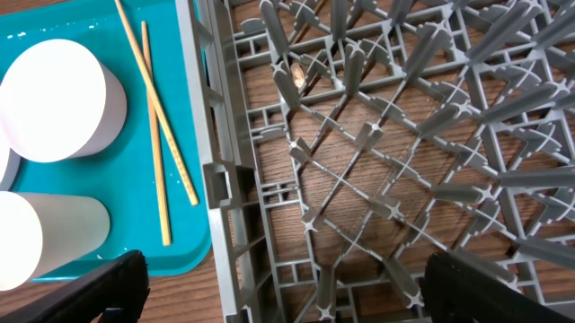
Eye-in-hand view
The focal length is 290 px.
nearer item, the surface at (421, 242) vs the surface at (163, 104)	The surface at (421, 242)
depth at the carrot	Carrot not found
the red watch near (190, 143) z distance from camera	Not found
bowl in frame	1
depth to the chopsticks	296 mm
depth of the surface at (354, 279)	256 mm
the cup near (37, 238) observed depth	223 mm
